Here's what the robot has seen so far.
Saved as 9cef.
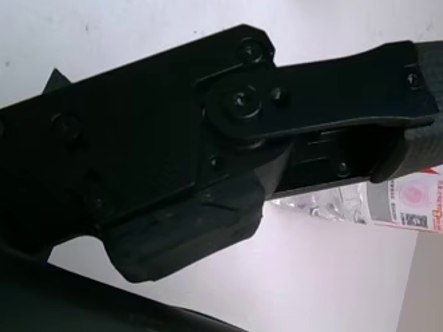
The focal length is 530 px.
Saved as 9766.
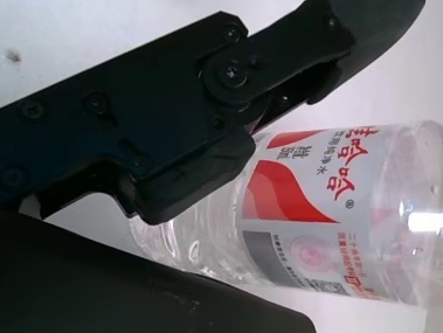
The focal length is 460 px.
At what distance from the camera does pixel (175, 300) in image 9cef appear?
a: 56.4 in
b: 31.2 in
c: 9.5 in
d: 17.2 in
c: 9.5 in
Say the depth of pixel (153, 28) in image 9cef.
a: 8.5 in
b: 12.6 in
a: 8.5 in
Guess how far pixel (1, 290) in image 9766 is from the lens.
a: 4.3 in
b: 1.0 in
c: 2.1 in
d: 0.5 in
c: 2.1 in
